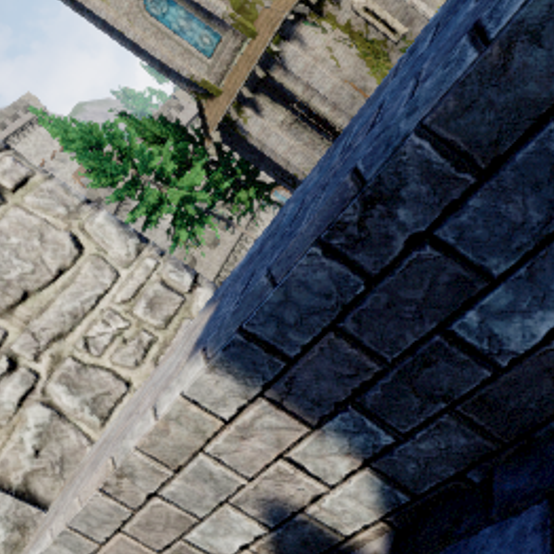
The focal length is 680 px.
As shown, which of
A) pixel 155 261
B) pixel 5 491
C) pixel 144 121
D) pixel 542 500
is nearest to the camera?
pixel 542 500

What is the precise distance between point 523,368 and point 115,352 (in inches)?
181

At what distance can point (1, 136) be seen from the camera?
81.7 metres

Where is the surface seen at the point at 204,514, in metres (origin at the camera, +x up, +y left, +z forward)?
(-1.05, 0.31, 3.00)

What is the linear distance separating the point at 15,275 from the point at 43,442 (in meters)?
1.54

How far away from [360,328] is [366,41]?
31.1m

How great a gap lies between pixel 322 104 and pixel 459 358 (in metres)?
29.5

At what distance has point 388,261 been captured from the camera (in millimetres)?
1880

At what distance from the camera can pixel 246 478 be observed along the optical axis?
108 inches

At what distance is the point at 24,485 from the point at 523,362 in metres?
4.13

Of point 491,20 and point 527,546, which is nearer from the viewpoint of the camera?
point 491,20

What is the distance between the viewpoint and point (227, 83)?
3113 centimetres

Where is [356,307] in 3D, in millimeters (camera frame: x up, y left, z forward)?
(-92, -246, 2017)

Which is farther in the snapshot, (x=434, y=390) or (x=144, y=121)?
(x=144, y=121)

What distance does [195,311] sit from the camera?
6745 mm

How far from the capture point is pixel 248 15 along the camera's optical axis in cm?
2916

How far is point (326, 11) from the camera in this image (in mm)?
30824

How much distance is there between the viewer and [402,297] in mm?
1940

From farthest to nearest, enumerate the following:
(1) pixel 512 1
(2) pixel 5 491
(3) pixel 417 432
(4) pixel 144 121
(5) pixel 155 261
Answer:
1. (4) pixel 144 121
2. (5) pixel 155 261
3. (2) pixel 5 491
4. (3) pixel 417 432
5. (1) pixel 512 1

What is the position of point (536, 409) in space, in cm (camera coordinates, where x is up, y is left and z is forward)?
(-41, -81, 205)

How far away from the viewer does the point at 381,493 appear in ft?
8.33

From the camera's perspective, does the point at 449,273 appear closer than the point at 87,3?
Yes

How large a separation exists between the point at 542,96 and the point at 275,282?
94 cm
